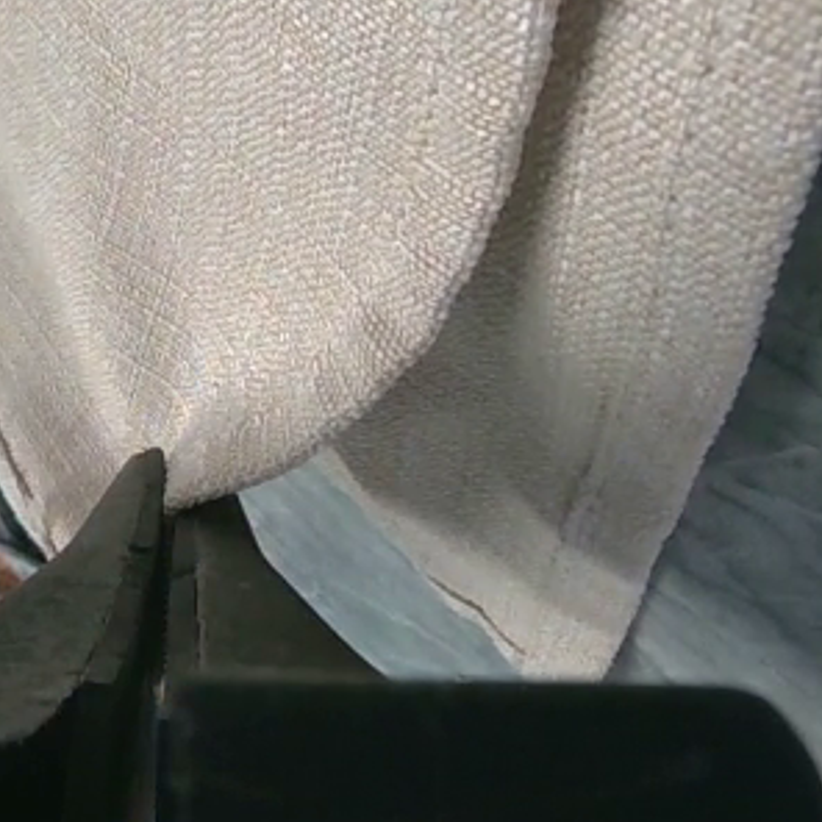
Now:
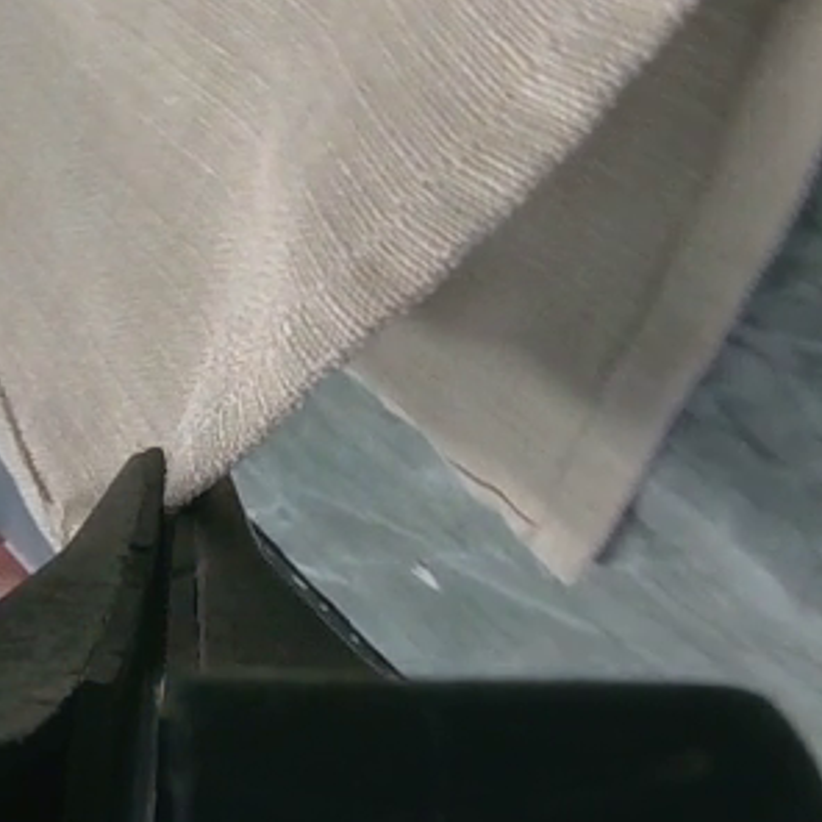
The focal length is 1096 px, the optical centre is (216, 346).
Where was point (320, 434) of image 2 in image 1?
[334, 531]
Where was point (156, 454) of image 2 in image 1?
on the gripper
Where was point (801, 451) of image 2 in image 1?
out of view
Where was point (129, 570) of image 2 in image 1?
on the gripper
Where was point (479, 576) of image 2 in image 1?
hidden
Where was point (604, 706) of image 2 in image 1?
on the gripper
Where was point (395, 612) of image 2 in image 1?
hidden
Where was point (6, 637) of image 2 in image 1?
on the gripper
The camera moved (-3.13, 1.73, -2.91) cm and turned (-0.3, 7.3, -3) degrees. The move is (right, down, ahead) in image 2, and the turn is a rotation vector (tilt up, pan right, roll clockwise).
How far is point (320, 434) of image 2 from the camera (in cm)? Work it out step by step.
Same point in image 1: (334, 531)
Lens distortion: small
With the camera's turn undone = (334, 531) rotated by (0.3, -7.3, 3) degrees = (184, 526)
Shift in x = 184 - 320 = -136 px
Pixels from centre = 184 - 216 = -32 px
Depth = (focal length × move right - pixels from centre × move ahead) / shift = (1096 × (-3.13) - (-32) × (-2.91)) / (-136) = (-3430.48 - 93.12) / (-136) = -3523.6 / (-136) = 25.9 cm
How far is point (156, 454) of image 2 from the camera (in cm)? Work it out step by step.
Same point in image 1: it moves with the camera, so can't triangulate
Estimated depth ≈ 14.7 cm
